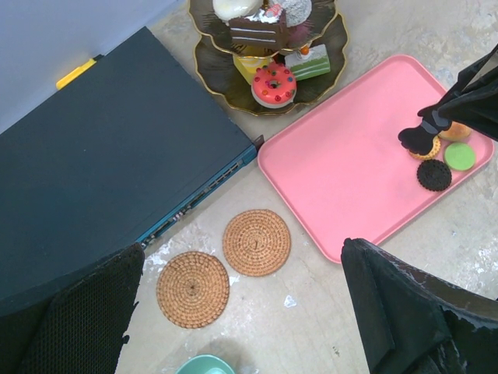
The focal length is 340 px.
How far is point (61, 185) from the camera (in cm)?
49.6
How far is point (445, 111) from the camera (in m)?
0.35
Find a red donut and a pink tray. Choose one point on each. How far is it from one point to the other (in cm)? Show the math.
Red donut: pixel (273, 83), depth ≈ 50.1 cm
Pink tray: pixel (337, 164), depth ≈ 50.9 cm
Gap in the image plane ≈ 15.4 cm
Depth gap = 50.9 − 50.1 = 0.8 cm
Distance = √(gap in the image plane² + depth gap²) = √(15.4² + 0.8²) = 15.4 cm
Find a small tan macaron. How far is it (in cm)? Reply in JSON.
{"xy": [458, 132], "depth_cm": 47.8}
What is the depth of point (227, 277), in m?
0.48
